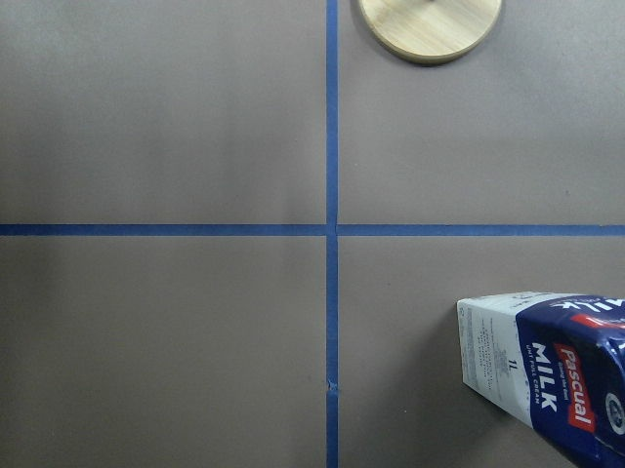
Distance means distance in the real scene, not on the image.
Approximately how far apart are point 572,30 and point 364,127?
0.205m

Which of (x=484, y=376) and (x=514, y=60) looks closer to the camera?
(x=484, y=376)

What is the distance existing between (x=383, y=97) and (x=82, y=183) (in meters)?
0.270

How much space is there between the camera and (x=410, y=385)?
383 millimetres

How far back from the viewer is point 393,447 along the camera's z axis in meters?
0.380

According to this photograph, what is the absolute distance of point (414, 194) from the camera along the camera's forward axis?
39.2 centimetres

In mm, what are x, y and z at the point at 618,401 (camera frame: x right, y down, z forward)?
(136, 73, 201)

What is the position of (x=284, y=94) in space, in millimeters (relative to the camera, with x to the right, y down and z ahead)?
(-25, -124, 396)

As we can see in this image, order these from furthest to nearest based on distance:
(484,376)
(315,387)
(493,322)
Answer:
(315,387)
(484,376)
(493,322)

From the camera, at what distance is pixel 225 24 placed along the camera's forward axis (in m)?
0.399

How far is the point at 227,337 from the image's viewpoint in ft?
1.261

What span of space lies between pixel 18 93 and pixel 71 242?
0.140 metres

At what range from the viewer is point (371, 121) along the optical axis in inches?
15.55

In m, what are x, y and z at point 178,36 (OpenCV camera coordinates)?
(-0.118, -0.176, 0.398)

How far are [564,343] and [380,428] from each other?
19.4cm

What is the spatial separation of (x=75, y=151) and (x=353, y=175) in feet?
0.789

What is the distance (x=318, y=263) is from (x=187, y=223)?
0.387ft

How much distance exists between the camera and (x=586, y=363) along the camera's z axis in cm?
22.2

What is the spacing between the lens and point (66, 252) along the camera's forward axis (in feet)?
1.270

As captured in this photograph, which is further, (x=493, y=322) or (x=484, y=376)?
(x=484, y=376)

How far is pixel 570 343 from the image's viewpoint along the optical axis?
0.758 feet

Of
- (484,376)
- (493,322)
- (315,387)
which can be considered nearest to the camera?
(493,322)

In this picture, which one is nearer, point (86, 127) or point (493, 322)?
point (493, 322)
